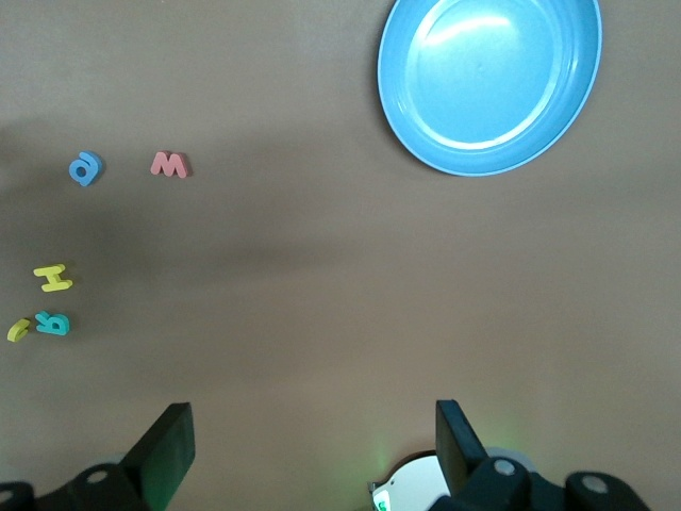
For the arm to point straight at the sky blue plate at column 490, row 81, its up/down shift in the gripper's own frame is 19.7 centimeters up.
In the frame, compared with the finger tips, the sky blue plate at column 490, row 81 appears higher.
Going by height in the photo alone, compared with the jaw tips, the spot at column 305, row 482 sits lower.
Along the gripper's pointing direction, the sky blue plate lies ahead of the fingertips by 24.2 centimeters.
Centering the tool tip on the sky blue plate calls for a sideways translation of 15.1 centimeters right.
